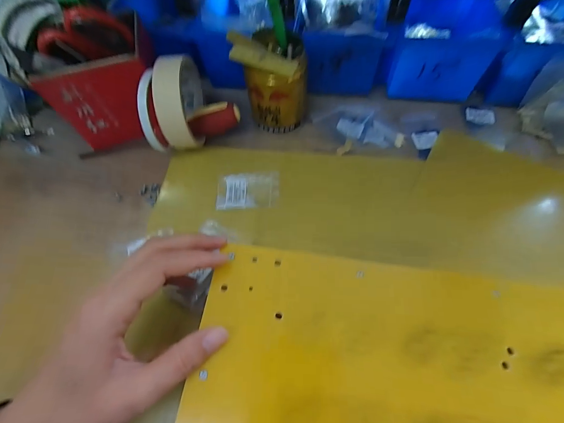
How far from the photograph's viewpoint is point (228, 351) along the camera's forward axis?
0.18 metres

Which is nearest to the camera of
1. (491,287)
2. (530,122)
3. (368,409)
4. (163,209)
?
(368,409)

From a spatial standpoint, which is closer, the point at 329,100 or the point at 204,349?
the point at 204,349

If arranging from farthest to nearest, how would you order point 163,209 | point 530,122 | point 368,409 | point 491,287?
1. point 530,122
2. point 163,209
3. point 491,287
4. point 368,409

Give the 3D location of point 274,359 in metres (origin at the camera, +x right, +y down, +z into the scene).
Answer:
(-0.005, 0.093, 0.181)

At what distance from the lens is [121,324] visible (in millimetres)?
157

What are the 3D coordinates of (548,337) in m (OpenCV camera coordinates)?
(0.175, 0.083, 0.189)

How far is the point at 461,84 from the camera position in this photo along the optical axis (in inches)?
12.77

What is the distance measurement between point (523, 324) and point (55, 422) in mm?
283

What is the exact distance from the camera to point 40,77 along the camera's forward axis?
257 mm

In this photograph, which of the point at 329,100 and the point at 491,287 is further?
the point at 329,100

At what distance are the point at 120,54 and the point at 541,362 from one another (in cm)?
40.6

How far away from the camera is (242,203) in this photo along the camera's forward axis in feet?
0.97

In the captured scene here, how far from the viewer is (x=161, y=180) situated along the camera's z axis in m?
0.32

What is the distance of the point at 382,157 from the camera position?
0.32 meters

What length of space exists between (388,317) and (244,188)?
181mm

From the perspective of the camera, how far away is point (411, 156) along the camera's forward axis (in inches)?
12.40

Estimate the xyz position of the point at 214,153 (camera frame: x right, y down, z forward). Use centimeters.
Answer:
(-7.7, -6.7, 32.9)

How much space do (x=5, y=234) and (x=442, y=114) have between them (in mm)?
500

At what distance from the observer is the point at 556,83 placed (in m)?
0.31

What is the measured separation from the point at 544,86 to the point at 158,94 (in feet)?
1.31

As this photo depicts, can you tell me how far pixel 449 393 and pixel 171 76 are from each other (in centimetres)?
31.9

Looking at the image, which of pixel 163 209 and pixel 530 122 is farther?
pixel 530 122
